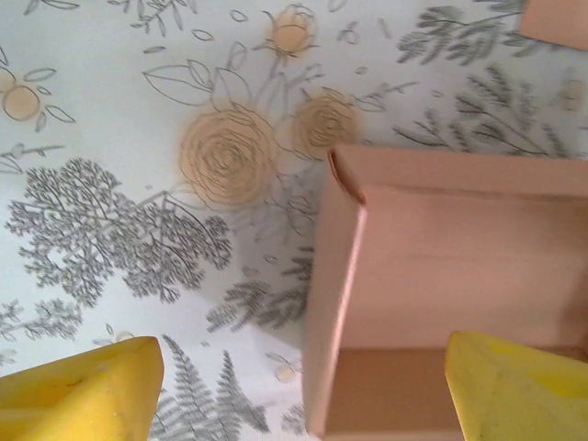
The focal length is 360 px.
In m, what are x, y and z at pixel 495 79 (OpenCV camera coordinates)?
(0.089, -0.063, 0.159)

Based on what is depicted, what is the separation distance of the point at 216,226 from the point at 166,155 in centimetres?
3.5

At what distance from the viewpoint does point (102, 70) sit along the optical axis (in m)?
0.133

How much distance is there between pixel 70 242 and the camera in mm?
144

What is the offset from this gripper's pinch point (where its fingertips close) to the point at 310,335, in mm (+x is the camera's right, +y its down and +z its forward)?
(4, 14, 58)

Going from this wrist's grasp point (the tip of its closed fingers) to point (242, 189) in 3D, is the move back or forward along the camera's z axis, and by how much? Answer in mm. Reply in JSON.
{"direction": "forward", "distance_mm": 57}

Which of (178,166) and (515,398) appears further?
(178,166)

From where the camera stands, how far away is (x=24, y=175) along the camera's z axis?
0.136 meters

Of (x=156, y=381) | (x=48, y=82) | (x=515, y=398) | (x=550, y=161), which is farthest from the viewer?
(x=550, y=161)

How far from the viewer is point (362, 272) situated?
0.161 meters

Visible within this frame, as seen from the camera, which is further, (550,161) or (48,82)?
(550,161)

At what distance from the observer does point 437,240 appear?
0.158 m

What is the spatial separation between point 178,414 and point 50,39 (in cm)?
16.5

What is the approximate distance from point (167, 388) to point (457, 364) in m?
0.132

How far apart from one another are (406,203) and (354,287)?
0.045m

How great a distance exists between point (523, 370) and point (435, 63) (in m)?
0.129

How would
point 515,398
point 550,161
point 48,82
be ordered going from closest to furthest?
point 515,398
point 48,82
point 550,161

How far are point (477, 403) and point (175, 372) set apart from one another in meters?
0.130

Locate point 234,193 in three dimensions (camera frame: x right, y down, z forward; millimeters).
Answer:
(-26, -12, 150)

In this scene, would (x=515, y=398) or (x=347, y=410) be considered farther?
(x=347, y=410)

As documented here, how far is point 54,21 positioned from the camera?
5.02 inches

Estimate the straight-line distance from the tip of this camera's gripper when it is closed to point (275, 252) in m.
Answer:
0.069

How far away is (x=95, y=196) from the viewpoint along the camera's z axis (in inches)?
5.57

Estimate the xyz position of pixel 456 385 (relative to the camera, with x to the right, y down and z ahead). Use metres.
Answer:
(0.040, 0.041, 0.088)

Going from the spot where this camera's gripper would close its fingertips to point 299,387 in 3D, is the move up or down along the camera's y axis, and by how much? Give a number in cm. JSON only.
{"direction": "down", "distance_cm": 4.7}

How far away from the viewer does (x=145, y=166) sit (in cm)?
14.3

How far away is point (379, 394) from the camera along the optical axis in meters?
0.156
